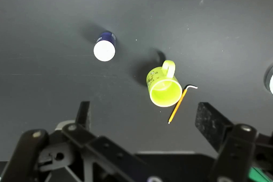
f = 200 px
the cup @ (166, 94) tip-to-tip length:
0.123m
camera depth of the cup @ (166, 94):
0.589m
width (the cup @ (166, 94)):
0.081m
